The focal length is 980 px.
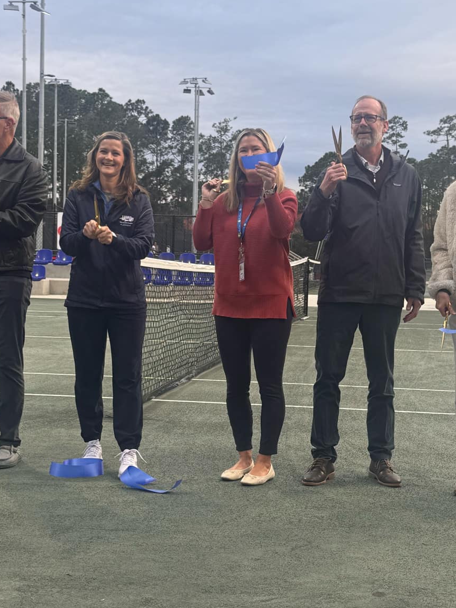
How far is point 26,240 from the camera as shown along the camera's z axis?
225 inches

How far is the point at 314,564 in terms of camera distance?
391cm

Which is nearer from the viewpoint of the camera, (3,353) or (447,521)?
(447,521)

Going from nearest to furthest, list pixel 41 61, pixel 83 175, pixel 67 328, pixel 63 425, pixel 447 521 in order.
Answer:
pixel 447 521 → pixel 83 175 → pixel 63 425 → pixel 67 328 → pixel 41 61

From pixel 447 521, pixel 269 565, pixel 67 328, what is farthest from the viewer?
pixel 67 328

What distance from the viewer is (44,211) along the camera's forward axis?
5771 mm

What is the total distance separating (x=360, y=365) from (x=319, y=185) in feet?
22.8

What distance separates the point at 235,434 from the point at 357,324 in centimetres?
91

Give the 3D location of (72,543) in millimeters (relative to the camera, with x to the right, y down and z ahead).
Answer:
(-661, 1017, 4155)

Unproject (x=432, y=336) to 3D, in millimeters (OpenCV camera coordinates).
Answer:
(3397, 542, 16221)

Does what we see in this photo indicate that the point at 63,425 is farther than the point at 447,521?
Yes

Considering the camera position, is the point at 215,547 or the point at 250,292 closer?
the point at 215,547

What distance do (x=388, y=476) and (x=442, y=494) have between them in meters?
0.30

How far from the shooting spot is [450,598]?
3.52m

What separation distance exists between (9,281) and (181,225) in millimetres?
32970

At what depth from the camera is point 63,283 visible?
28.5 meters

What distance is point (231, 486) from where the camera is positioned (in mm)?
5229

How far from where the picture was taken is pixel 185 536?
4268 millimetres

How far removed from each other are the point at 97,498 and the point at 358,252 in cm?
185

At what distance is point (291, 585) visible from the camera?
3.65 metres

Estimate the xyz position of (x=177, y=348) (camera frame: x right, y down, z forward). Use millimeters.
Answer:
(-575, 512, 11176)

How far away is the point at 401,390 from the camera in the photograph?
366 inches

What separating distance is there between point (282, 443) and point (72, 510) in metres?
2.15
